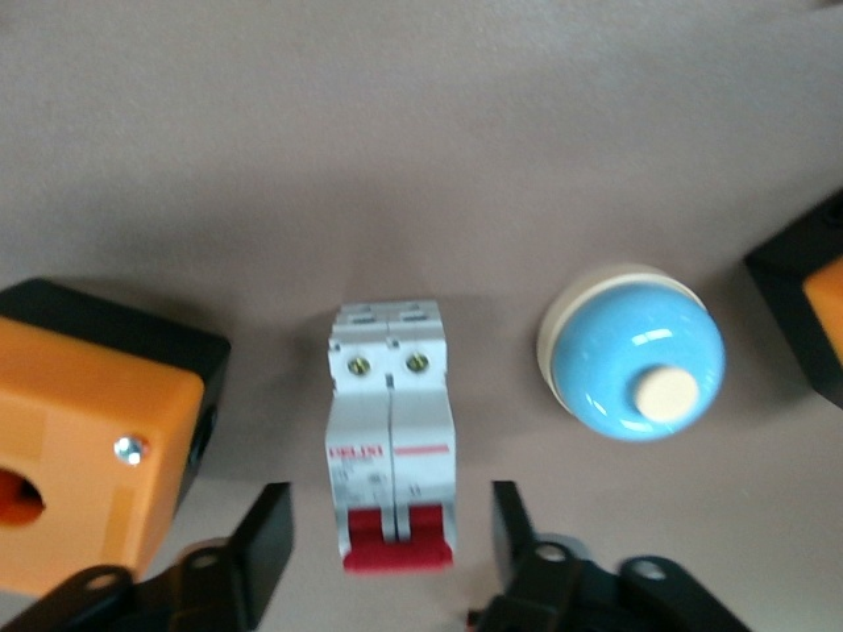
In reality, the breaker is 0.036 m wide.
Looking through the camera, the breaker is about 0.142 m away.
In real life, the breaker is about 0.089 m long.
